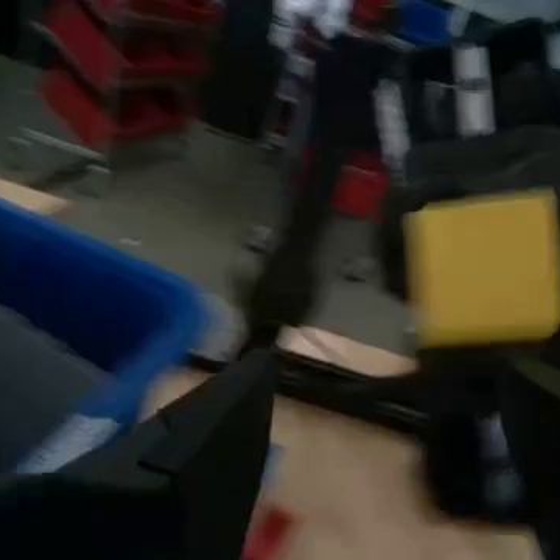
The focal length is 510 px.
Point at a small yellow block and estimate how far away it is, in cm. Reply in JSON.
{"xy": [484, 241], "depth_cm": 13.2}
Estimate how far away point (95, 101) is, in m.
2.722
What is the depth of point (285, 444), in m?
0.566
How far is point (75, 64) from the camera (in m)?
2.657
